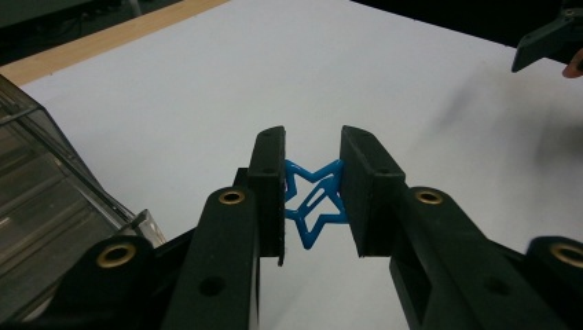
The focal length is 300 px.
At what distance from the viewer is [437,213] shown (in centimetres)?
6.5

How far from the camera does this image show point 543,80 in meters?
0.336

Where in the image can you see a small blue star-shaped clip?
[312, 201]

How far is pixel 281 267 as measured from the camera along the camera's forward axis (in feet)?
0.624

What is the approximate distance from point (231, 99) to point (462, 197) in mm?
229

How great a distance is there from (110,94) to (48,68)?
0.386ft

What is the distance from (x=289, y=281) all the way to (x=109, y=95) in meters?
0.270

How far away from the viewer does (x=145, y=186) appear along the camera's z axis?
0.232 m

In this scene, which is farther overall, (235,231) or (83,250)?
(83,250)

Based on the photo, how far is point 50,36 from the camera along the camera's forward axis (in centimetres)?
174.3

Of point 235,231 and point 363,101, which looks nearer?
point 235,231

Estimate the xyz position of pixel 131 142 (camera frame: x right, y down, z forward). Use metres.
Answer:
(-0.141, -0.020, 0.264)

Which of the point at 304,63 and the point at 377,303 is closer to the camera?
the point at 377,303

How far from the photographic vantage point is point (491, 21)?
0.485 metres

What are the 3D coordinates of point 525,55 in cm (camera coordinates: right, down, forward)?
(17.6, -8.1, 22.0)

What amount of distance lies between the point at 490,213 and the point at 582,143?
138 mm

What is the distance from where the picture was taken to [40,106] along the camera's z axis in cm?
12.5

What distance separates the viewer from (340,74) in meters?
0.341
